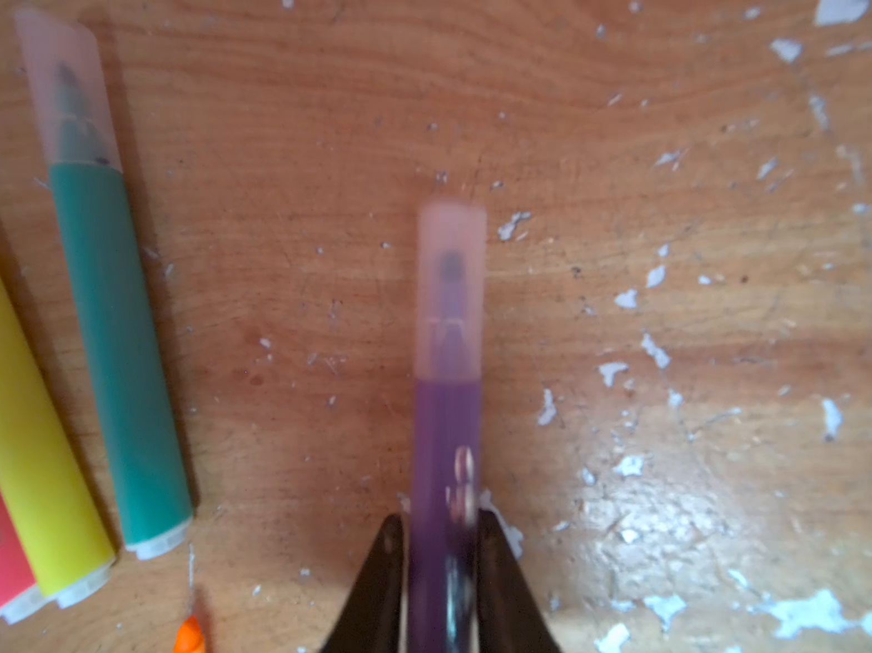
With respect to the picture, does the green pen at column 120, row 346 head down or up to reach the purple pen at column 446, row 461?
Down
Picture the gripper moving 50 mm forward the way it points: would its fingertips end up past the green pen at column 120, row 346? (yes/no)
Yes
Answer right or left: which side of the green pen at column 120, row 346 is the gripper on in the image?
Right
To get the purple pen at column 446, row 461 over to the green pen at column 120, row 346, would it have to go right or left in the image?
Left
